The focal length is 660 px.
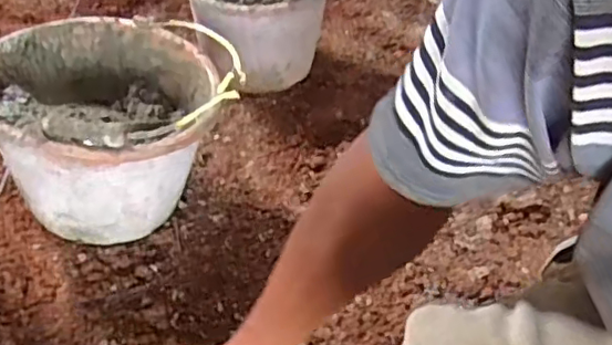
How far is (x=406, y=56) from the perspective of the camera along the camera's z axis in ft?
4.008

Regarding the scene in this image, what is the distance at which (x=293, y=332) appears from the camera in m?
0.513

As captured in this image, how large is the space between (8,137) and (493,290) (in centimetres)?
55.5

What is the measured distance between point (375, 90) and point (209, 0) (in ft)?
1.095

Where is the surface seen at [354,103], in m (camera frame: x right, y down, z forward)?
(0.077, -0.112, 1.060)

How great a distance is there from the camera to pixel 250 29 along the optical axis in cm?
93.1

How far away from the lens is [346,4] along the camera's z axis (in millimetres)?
1321

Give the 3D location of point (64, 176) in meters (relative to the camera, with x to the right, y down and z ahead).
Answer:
(-0.257, 0.004, 0.684)

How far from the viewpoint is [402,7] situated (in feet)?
4.383

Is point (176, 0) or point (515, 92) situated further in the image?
point (176, 0)

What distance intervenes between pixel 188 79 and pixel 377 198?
1.339ft

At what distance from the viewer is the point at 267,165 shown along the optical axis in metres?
0.919

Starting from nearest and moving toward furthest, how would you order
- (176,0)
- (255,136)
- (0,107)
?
(0,107) → (255,136) → (176,0)

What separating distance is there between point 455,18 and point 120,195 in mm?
499

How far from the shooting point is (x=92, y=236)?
2.518 ft

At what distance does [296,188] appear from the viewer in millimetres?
885

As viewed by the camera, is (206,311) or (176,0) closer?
(206,311)

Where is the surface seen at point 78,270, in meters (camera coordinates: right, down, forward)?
(-0.264, 0.113, 0.746)

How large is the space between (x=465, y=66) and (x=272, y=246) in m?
0.530

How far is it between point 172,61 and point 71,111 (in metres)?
0.138

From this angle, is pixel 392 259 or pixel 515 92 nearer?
pixel 515 92

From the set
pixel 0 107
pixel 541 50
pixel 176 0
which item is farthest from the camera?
pixel 176 0

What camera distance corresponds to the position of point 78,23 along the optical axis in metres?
0.802
